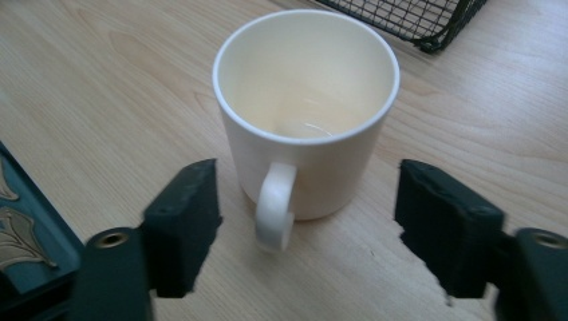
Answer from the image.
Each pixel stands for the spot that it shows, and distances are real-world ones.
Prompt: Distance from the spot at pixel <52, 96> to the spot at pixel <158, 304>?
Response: 20.2 cm

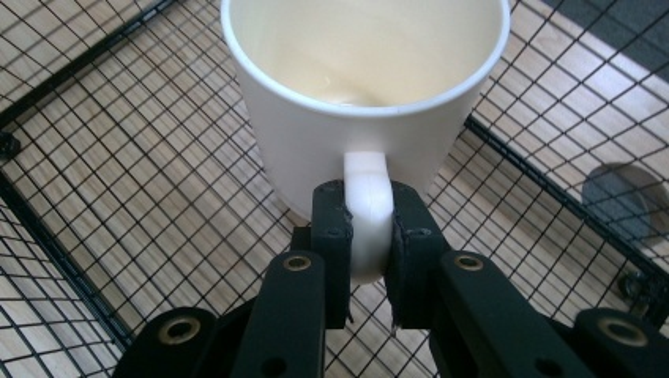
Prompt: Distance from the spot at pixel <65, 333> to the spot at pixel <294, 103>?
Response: 16.7 cm

